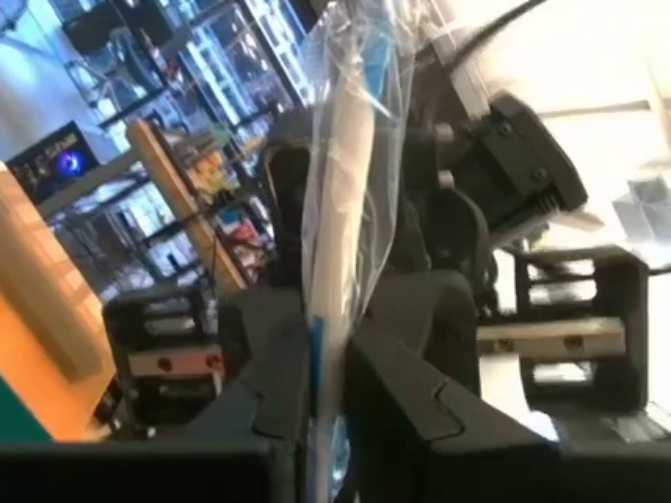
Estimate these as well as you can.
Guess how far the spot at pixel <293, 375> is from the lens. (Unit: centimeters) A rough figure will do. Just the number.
7
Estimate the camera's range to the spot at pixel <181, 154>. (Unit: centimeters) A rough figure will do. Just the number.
201
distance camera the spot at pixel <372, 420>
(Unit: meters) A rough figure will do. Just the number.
0.08
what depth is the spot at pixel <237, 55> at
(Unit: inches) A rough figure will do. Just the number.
156
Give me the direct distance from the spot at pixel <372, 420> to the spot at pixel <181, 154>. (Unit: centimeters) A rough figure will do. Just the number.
208
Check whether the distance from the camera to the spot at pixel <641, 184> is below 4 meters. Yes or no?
Yes
